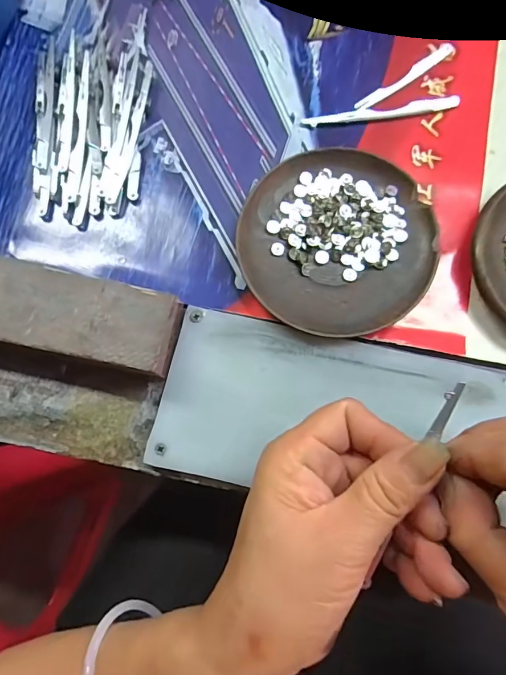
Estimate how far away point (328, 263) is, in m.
0.258
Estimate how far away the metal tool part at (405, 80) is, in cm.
29.4
